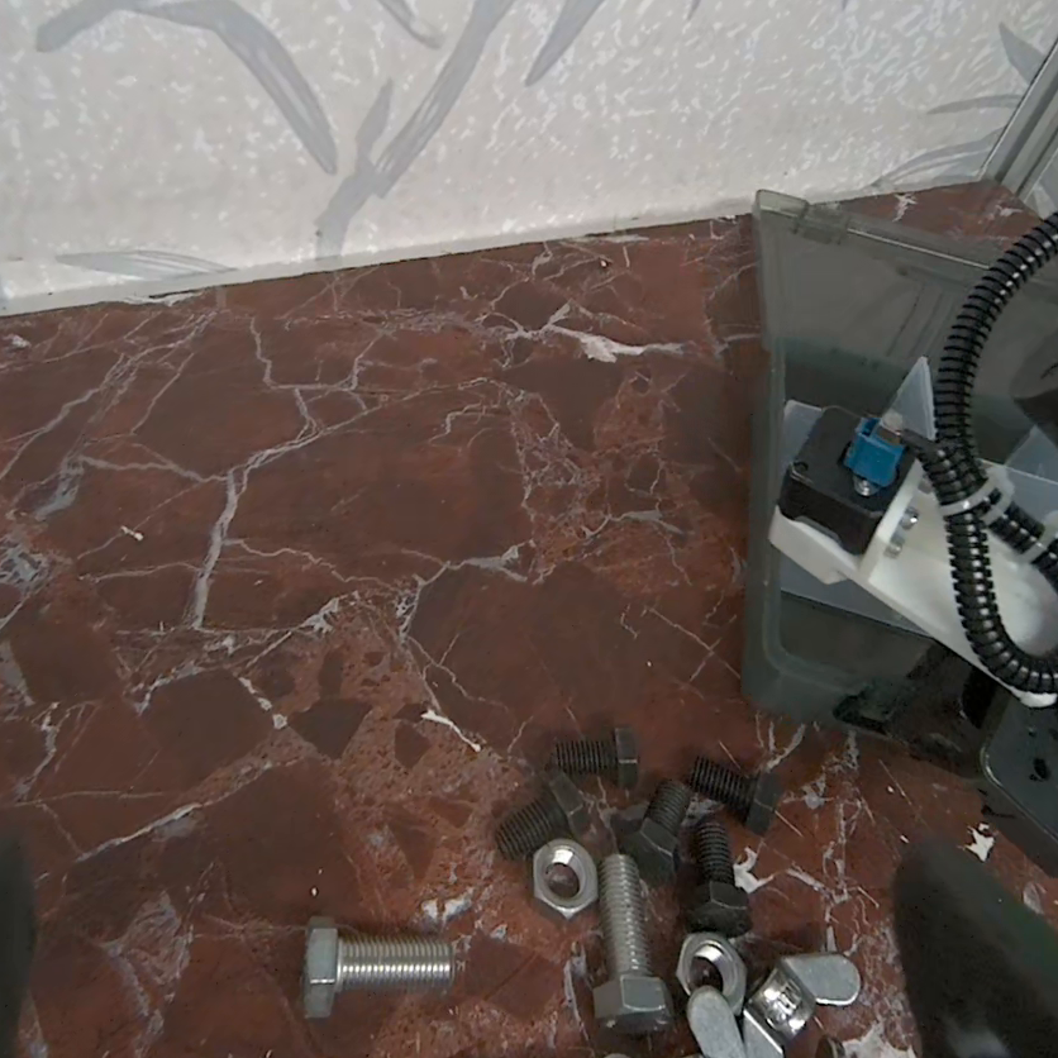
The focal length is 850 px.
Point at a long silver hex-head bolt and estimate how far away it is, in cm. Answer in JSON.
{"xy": [346, 963], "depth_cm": 28.5}
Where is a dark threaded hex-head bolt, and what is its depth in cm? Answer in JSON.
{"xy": [557, 815], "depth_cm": 33.3}
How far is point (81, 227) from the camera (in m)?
0.500
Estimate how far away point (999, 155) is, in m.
0.748
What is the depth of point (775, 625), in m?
0.375
